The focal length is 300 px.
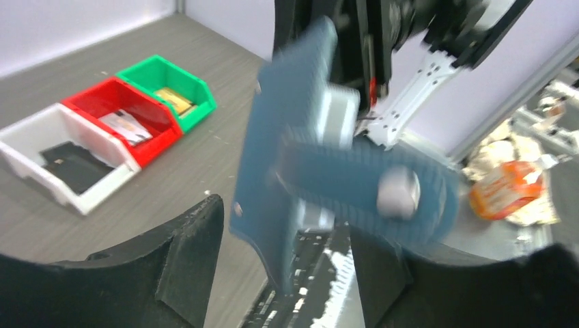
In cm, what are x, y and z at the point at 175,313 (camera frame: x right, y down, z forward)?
(-3.3, 4.3, 8.6)

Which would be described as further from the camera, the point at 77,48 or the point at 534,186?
the point at 77,48

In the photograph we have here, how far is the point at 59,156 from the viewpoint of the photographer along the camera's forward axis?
0.541m

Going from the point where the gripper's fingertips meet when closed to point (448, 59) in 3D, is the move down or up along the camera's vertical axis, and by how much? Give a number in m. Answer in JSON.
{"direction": "up", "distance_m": 0.195}

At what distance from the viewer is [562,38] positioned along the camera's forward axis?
2.036ft

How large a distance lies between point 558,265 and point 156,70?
77.5cm

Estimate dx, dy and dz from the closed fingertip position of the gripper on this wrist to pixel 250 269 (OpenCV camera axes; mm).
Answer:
(-65, 165, 371)

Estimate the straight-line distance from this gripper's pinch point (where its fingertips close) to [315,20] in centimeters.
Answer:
11.1

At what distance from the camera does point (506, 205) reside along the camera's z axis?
71.2cm

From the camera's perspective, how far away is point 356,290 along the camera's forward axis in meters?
0.548

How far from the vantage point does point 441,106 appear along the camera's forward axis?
32.35 inches

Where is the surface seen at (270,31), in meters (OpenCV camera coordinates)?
(-0.059, -0.417, 0.909)

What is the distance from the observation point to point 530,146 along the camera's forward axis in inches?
33.64

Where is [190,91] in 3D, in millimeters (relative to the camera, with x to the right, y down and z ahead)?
(-235, -177, 703)

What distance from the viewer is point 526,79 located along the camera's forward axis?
0.693 metres

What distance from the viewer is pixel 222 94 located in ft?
2.591

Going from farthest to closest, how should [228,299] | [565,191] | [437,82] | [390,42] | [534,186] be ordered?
1. [565,191]
2. [534,186]
3. [437,82]
4. [228,299]
5. [390,42]

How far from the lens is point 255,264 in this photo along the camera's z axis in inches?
20.77

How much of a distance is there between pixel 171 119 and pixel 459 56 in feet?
1.768

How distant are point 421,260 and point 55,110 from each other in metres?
0.648

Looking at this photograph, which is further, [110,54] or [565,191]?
[565,191]

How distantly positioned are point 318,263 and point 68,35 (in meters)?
0.803

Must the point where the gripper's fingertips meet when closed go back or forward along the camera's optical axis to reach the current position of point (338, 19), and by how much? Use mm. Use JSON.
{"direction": "forward", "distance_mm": 23}

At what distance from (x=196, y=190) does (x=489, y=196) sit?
0.704 meters

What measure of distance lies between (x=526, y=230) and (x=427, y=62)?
599 millimetres

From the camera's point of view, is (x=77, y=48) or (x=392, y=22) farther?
(x=77, y=48)

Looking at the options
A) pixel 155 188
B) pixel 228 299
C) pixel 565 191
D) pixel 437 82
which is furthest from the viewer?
pixel 565 191
